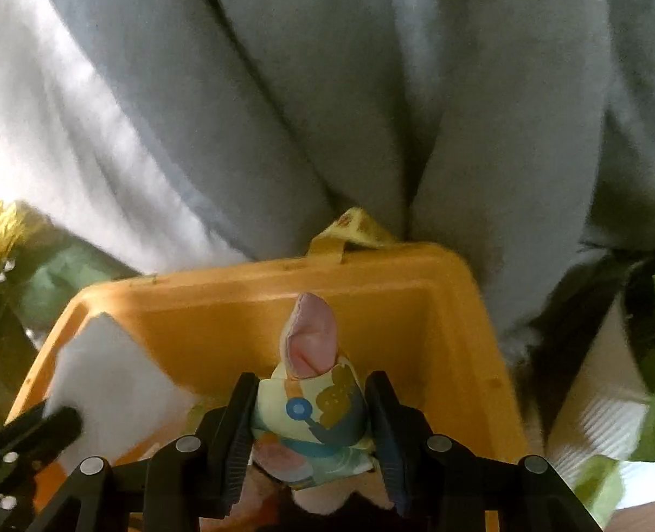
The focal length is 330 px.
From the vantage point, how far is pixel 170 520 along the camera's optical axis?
0.047 meters

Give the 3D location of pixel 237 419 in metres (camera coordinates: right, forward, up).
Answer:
(-0.026, 0.089, -0.045)

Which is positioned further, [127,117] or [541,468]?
[127,117]

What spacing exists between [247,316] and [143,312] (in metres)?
0.082

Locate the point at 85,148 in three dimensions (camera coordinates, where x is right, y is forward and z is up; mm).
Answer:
(-192, 205, 100)

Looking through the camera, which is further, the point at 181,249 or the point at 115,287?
the point at 181,249

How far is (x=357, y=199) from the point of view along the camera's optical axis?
209 mm

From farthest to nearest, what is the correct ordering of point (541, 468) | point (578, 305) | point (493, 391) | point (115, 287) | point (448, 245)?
point (578, 305) → point (115, 287) → point (448, 245) → point (493, 391) → point (541, 468)

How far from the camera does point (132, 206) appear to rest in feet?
0.796

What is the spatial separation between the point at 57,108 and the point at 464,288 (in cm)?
31.9

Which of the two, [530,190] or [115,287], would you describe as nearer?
[530,190]

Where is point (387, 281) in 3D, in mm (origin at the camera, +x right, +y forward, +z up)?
(36, 197, -9)

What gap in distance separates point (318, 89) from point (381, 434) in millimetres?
157

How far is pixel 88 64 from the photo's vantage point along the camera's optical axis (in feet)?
0.620

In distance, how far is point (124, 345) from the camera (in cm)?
15.7

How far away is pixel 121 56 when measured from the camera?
123 millimetres

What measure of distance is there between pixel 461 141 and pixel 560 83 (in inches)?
2.26

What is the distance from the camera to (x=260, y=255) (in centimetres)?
23.4

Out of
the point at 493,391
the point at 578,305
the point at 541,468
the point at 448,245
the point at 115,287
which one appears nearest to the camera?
the point at 541,468

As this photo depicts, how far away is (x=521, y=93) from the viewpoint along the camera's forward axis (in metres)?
0.104

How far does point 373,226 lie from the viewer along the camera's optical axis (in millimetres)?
192

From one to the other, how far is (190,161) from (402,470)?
187 mm

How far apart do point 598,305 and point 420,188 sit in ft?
0.711
